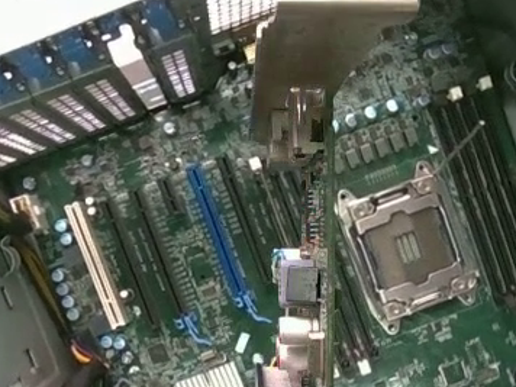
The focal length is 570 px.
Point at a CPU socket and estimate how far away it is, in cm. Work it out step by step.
Position in the image: (415, 267)
Endpoints: (387, 189), (430, 306)
Size in pixels = √((430 − 387)² + (306 − 189)²) = 125 px
True size ≈ 8.4 cm
Distance = focal length × true size / size in pixels = 570 × 8.4 / 125 = 38.3 cm
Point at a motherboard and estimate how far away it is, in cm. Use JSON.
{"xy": [165, 218], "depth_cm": 37.9}
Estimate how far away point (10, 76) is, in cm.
26.5
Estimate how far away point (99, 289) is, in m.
0.368
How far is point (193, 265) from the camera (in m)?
0.382
